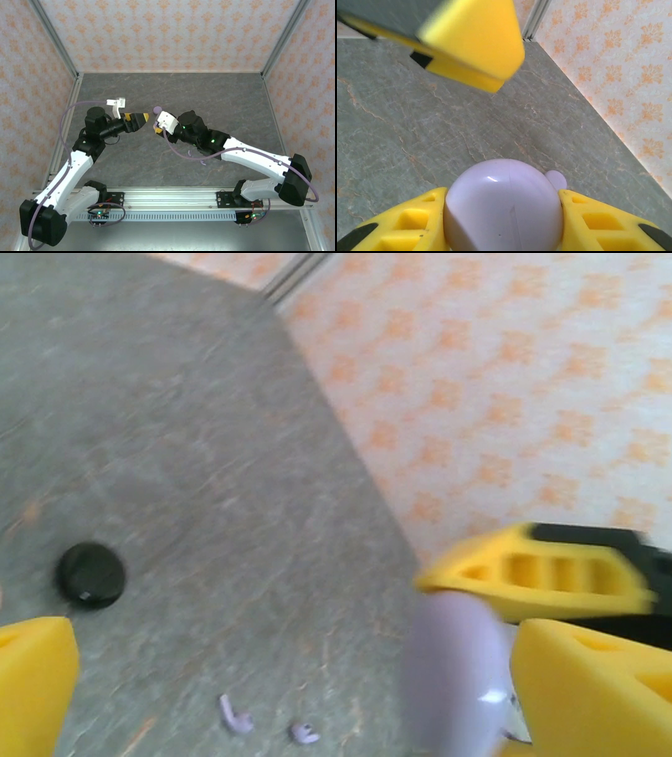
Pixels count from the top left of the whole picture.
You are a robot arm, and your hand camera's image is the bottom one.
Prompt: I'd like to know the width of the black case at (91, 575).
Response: 1.9 in.

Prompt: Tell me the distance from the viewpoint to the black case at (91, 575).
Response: 13.2 in.

